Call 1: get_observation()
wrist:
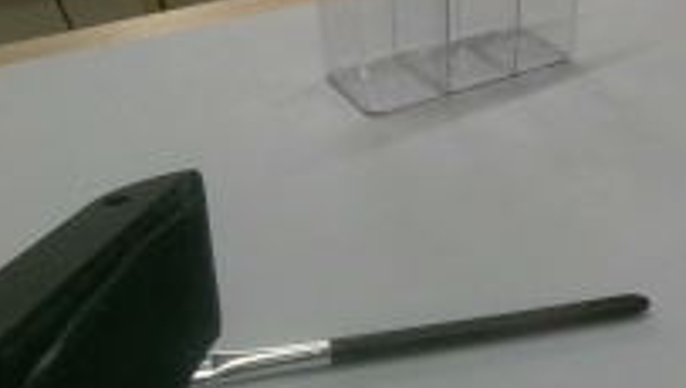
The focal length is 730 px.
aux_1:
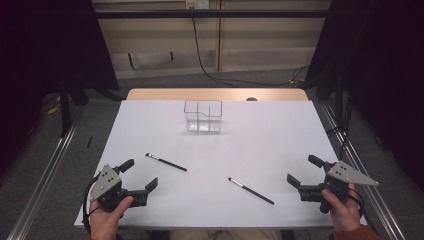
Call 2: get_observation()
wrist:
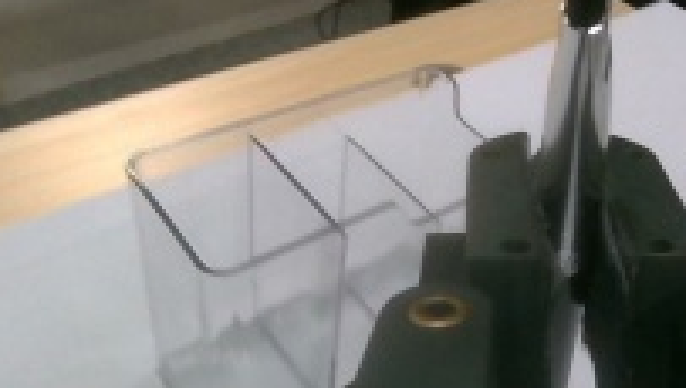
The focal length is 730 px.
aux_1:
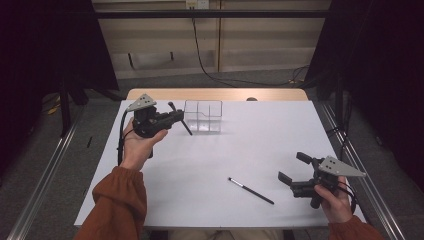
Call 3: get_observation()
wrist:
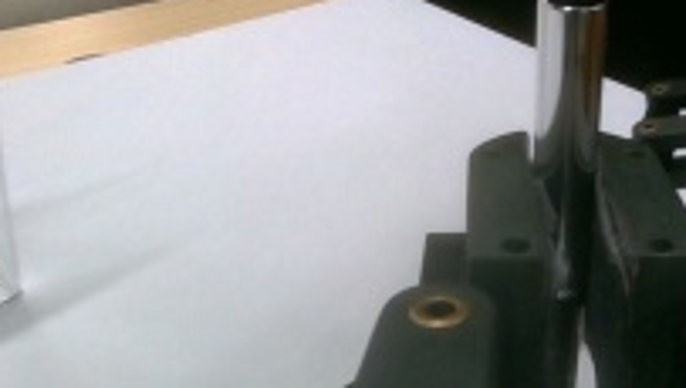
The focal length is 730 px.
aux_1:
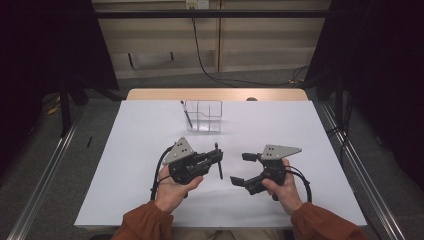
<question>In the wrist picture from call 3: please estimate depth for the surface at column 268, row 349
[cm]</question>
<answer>roughly 28.1 centimetres</answer>
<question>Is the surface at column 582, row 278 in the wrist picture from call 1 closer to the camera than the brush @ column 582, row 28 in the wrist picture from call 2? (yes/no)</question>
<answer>no</answer>
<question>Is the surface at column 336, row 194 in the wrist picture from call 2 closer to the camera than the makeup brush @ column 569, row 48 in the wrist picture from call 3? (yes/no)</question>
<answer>no</answer>
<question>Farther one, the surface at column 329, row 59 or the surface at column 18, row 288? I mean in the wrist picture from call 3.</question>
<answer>the surface at column 329, row 59</answer>
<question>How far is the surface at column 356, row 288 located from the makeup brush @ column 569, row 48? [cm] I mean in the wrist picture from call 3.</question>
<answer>roughly 23.9 centimetres</answer>
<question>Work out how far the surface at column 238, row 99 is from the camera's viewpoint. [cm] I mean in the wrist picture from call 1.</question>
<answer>roughly 37.7 centimetres</answer>
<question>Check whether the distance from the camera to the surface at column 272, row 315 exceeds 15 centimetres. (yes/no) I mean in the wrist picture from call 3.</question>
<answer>yes</answer>
